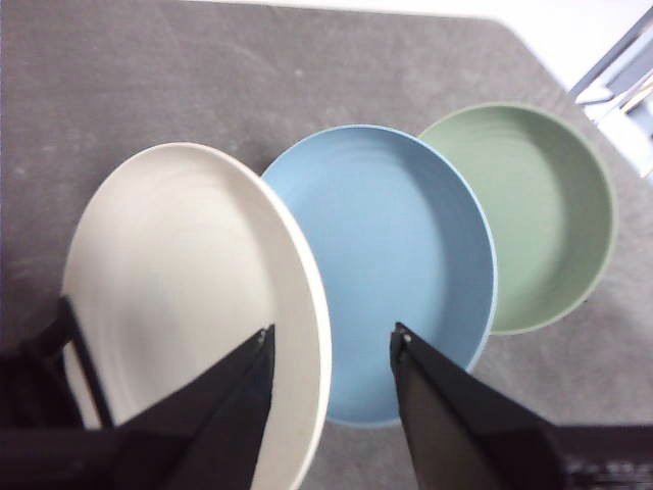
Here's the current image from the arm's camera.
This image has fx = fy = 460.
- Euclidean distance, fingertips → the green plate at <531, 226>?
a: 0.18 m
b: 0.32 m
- b: 0.32 m
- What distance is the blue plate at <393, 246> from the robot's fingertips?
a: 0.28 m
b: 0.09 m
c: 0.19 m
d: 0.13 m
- c: 0.19 m
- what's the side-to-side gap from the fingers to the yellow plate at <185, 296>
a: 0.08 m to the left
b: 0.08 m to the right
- a: 0.08 m to the left
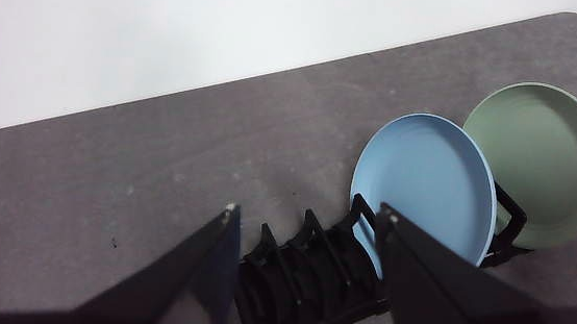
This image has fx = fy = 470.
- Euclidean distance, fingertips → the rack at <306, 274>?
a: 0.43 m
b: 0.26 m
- a: 0.43 m
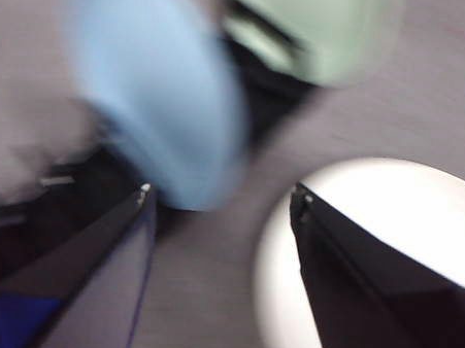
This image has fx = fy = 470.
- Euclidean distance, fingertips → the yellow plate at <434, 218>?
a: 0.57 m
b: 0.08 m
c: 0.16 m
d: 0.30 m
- d: 0.30 m
